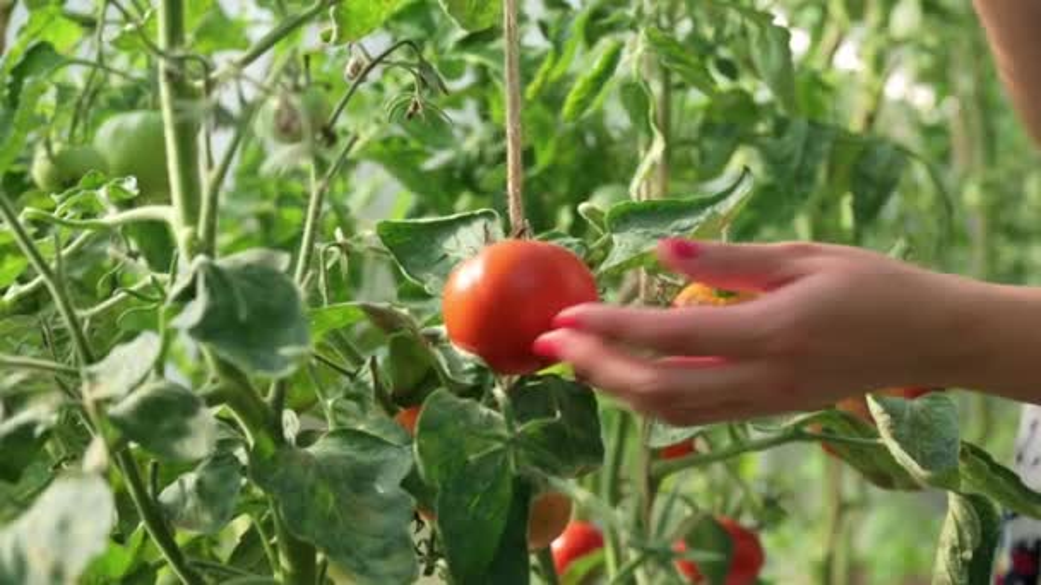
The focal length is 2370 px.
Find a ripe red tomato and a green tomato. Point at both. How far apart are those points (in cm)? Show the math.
Ripe red tomato: pixel (512, 300), depth: about 102.4 cm
Green tomato: pixel (136, 149), depth: about 133.1 cm
Offset in the image plane: about 22.8 cm
Depth offset = 133.1 - 102.4 = 30.7 cm
Straight-line distance = sqrt(offset in the image plane^2 + depth offset^2) = sqrt(22.8^2 + 30.7^2) = 38.2 cm
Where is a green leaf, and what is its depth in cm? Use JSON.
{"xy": [670, 223], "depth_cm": 110.0}
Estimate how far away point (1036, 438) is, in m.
1.520
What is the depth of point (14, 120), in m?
1.239
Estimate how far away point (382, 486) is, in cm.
102.6
